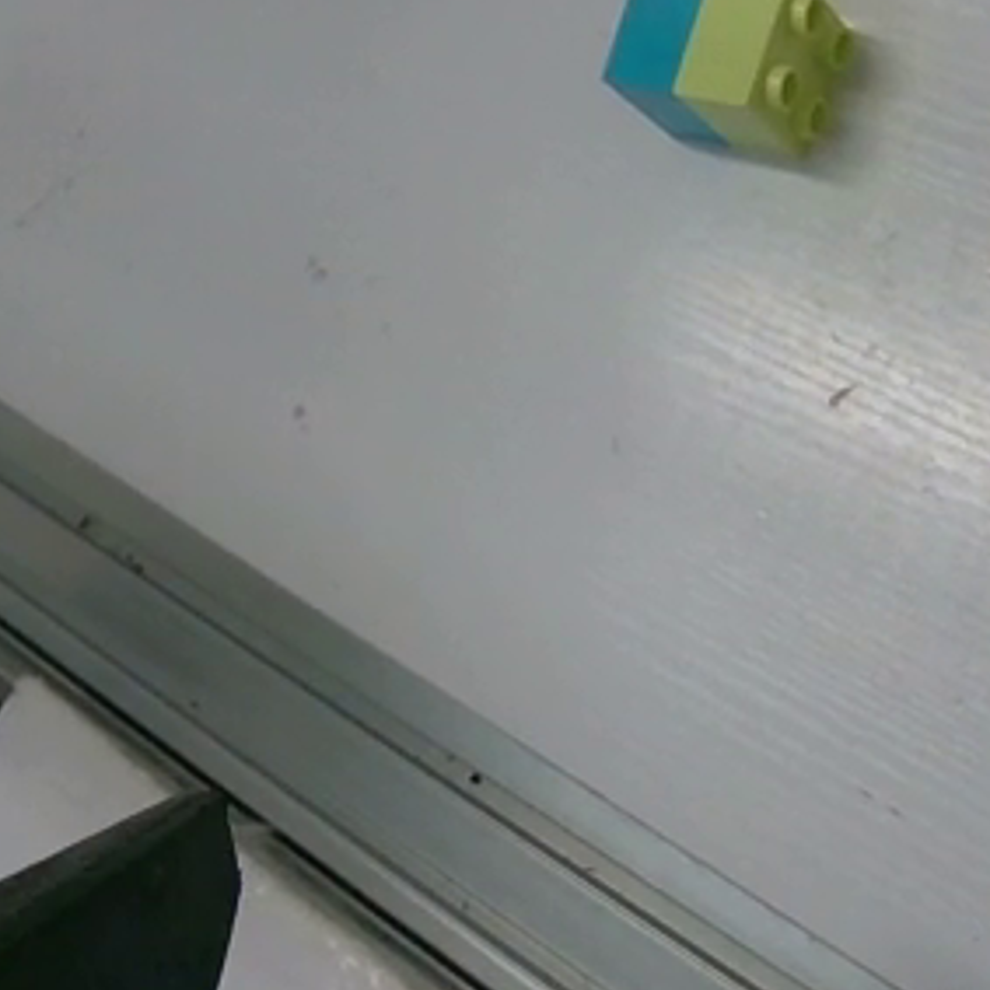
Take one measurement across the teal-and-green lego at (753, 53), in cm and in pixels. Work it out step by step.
True span: about 5.0 cm
Opposite edges: (624, 16), (842, 79)
Apparent span = sqrt((842 - 624)^2 + (79 - 16)^2) = 227 px
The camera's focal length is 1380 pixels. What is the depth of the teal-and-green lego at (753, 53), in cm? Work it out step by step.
Depth = focal length * true span / apparent span = 1380 * 5.0 / 227 = 30.4 cm
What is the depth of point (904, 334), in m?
0.299
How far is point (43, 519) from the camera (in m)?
0.435
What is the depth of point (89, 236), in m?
0.429
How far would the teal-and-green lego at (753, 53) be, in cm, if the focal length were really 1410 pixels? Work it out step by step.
Depth = focal length * true span / apparent span = 1410 * 5.0 / 227 = 31.1 cm
